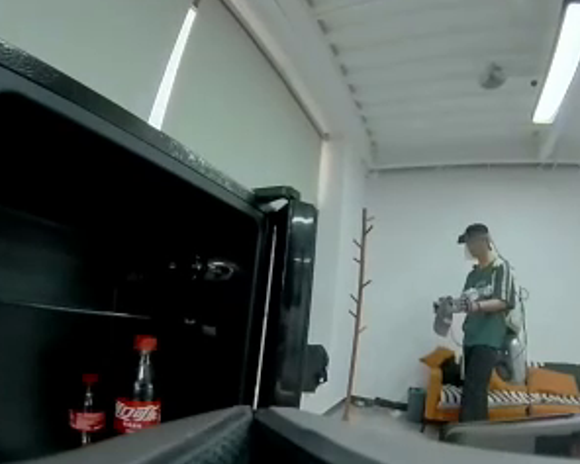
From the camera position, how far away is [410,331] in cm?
300.7

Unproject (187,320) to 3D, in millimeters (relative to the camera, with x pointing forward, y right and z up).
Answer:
(389, -146, -125)

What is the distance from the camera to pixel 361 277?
7.020 feet

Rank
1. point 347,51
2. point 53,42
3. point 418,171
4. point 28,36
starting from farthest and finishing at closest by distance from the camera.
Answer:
point 418,171, point 347,51, point 53,42, point 28,36

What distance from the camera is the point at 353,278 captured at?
2.960m

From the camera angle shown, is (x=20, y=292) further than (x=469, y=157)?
No

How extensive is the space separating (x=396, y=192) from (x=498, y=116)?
1.398m

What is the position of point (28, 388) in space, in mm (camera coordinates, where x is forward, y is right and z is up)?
(323, -416, -245)

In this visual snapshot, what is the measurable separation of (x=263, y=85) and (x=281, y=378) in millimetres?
1945

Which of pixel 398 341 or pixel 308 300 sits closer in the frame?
pixel 308 300

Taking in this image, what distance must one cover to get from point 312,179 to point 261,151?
885mm

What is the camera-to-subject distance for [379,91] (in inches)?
104.15

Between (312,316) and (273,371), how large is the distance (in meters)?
2.222

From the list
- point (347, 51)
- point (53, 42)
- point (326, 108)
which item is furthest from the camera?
point (326, 108)

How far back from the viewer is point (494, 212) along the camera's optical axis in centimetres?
301.4

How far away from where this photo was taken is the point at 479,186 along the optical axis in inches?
124.40

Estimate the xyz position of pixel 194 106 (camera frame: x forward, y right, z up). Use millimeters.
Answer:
(1293, -430, 594)

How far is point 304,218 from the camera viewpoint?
0.395 meters

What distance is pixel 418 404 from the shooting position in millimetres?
2464

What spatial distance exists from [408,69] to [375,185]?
1559 mm

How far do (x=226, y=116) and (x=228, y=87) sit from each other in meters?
0.181

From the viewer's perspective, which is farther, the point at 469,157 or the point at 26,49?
the point at 469,157

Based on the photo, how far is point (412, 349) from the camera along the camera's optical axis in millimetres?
2944
